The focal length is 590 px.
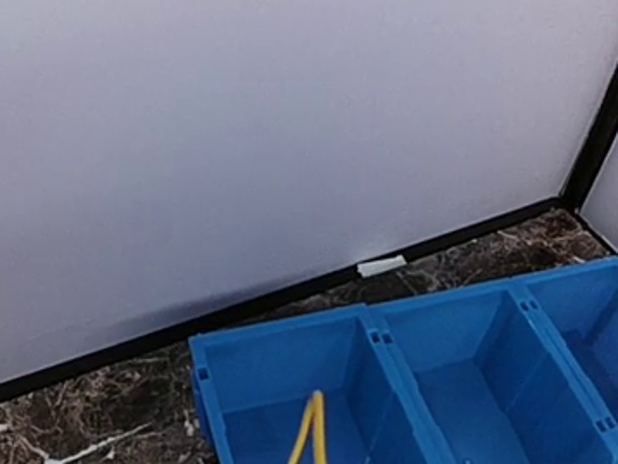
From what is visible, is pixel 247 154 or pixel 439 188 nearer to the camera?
pixel 247 154

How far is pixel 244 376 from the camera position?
496 mm

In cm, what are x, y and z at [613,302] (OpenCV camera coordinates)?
(33.5, 7.4, 58.9)

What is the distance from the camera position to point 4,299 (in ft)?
1.602

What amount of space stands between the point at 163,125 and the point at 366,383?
0.274 metres

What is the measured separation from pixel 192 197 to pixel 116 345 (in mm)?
192

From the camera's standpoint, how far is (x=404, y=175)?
2.174ft

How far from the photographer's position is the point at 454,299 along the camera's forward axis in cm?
51.9

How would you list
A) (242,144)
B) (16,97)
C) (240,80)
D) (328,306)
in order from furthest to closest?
(328,306) → (242,144) → (240,80) → (16,97)

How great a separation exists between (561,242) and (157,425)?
0.580m

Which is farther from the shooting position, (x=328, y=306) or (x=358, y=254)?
(x=358, y=254)

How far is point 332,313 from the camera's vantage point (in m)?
0.488

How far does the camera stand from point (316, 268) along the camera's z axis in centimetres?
69.1

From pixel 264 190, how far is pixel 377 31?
0.605 ft

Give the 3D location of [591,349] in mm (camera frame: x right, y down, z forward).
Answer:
(328, 132, 625)

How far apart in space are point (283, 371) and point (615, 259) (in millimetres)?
372

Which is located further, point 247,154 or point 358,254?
point 358,254

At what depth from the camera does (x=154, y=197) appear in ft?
1.674

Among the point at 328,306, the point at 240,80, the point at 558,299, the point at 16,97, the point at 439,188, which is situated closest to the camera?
the point at 16,97

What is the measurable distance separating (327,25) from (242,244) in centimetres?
23.7

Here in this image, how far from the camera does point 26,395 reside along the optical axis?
0.522 metres

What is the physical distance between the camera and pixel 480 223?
800 mm

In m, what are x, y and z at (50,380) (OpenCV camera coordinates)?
(-0.265, 0.148, 0.553)
